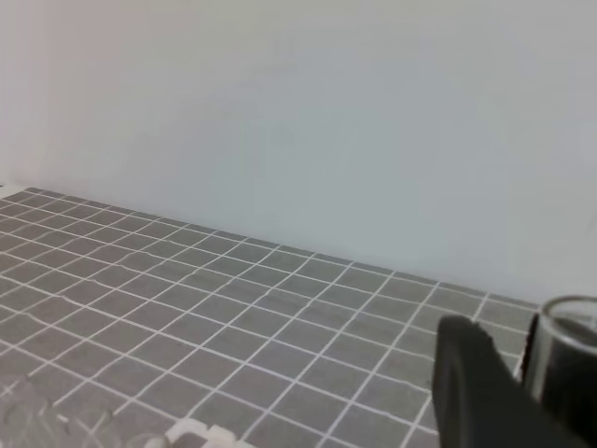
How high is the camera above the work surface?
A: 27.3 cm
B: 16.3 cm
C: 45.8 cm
A
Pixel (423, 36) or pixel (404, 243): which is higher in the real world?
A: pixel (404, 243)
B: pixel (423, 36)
B
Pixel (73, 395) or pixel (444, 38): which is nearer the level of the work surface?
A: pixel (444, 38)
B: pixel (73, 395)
B
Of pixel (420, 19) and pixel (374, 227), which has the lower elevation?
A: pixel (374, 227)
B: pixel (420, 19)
A
